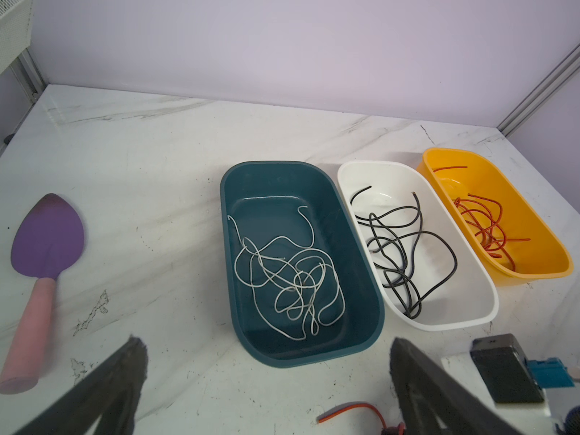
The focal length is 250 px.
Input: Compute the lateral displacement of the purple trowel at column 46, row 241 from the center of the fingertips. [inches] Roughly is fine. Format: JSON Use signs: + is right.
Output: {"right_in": -10}
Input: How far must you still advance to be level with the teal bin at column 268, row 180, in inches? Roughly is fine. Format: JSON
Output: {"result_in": 12}
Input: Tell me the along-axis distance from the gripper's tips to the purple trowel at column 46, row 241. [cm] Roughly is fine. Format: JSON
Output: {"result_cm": 19}
